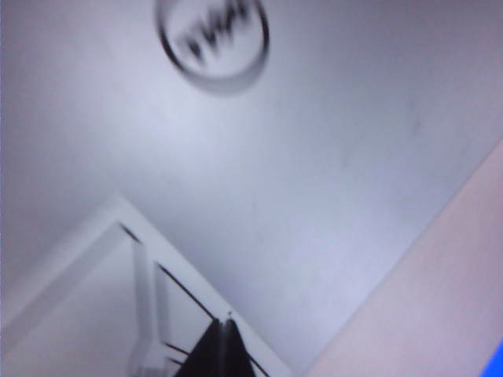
> does the gripper need to shift left to line up with the lid at pixel x=315, y=158
True or false?
false
> lateral offset of the sticker at pixel x=214, y=39 from the gripper fingers in m?
0.006 m to the left
> The sticker at pixel x=214, y=39: still ahead of the fingertips after they advance 0.028 m in the direction they face? True or false?
true
> What's the approach-axis offset to the lid at pixel x=315, y=158 from the fingertips in m?
about 0.059 m
> up or down in the cam view to aim at the sticker at pixel x=214, y=39
up
> in my own camera frame should I move up or down so I'm pointing straight at the lid at pixel x=315, y=158
up
